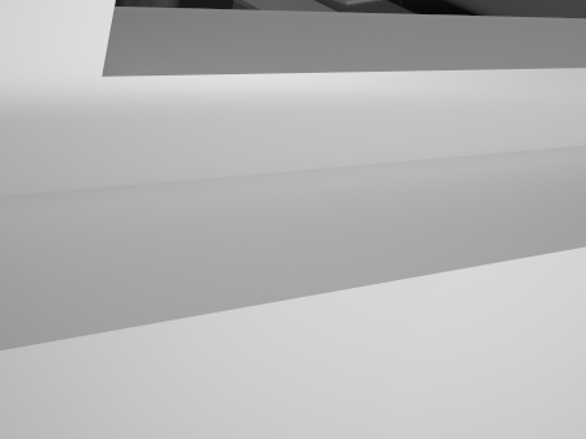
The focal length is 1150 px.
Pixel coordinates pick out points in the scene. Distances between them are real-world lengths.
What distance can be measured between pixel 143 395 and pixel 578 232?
0.57 m

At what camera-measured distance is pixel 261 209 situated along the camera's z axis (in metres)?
0.61

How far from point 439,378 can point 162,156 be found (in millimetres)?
840

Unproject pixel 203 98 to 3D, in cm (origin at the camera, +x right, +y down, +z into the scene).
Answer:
(-5, -6, 61)

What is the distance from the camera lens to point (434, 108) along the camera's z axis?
72 centimetres

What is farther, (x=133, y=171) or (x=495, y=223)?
(x=495, y=223)

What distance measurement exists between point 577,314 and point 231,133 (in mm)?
980

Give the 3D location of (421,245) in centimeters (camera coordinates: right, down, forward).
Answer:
(7, 1, 61)

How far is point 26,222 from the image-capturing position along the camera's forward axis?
1.80 feet

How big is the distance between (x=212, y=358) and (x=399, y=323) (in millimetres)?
242

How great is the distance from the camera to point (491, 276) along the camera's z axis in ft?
4.48

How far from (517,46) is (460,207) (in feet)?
0.63

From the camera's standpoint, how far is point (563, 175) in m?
0.75

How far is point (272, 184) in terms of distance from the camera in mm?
645

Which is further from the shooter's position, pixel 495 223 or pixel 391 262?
pixel 495 223

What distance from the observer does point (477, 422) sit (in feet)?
4.83

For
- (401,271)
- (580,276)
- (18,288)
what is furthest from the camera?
(580,276)

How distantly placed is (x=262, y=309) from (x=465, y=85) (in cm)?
49

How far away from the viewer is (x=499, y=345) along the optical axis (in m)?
1.43

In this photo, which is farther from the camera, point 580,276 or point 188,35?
point 580,276

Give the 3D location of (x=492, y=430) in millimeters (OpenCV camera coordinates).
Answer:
(250, 258, 1500)

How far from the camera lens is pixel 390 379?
133 cm

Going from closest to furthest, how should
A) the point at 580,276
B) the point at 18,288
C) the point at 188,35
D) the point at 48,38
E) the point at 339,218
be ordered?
the point at 18,288, the point at 48,38, the point at 339,218, the point at 188,35, the point at 580,276
